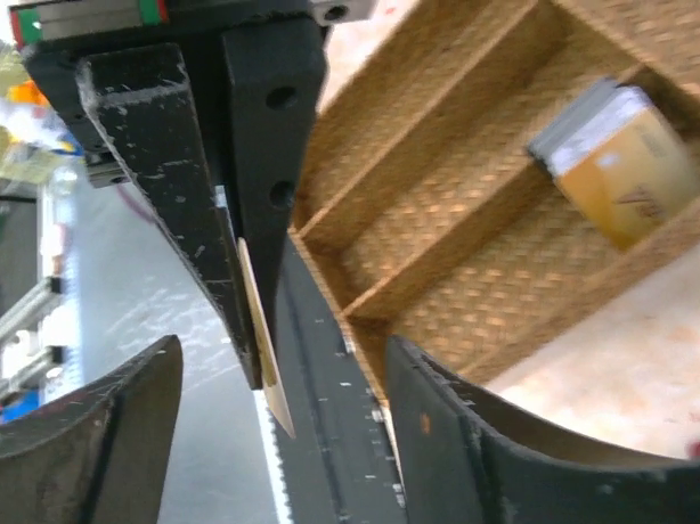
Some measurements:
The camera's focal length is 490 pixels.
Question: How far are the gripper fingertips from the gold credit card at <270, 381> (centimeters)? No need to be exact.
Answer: Estimated at 3 centimeters.

